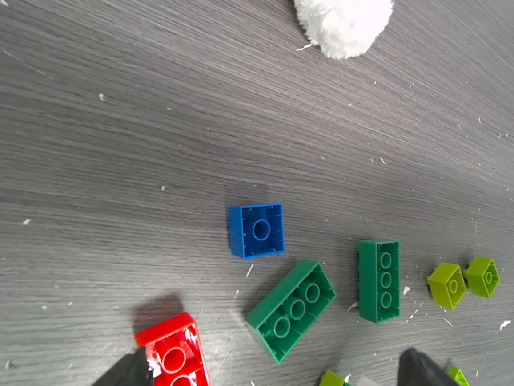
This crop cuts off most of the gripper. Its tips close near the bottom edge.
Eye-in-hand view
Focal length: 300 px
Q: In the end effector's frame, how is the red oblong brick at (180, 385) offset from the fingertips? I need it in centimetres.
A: Left: 5.0cm; down: 7.5cm; forward: 4.6cm.
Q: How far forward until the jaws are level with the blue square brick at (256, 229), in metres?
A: Approximately 0.109m.
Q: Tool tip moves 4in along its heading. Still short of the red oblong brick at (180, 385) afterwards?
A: No.
